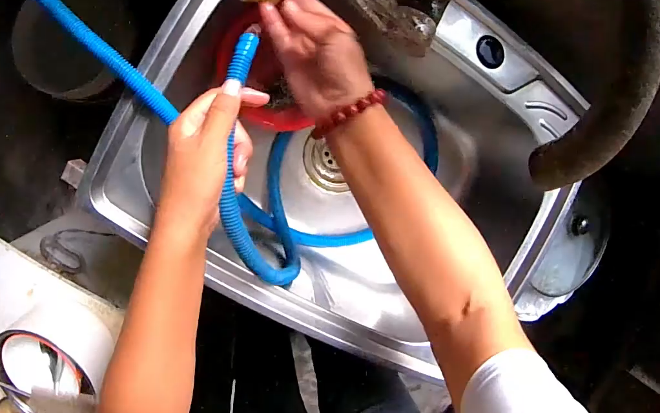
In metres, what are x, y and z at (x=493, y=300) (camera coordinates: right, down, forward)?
(0.143, 0.083, 0.316)

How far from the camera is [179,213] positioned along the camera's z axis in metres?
0.276

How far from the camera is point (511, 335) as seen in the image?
11.60 inches

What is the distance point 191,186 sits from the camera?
0.277 m

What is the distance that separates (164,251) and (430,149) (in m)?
0.447

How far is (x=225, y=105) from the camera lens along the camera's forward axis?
0.976 ft

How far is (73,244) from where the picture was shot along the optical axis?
69.2 centimetres

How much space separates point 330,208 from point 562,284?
66.2 cm

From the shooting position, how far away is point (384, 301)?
0.595 meters

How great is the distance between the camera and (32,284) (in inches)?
19.75

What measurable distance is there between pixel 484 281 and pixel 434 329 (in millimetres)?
62

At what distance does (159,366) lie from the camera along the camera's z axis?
273 millimetres

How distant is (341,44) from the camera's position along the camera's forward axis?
30.9cm

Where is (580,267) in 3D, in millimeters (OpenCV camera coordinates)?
(625, 166, 836)

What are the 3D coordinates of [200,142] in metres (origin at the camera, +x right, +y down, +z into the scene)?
(-0.096, -0.047, 0.282)
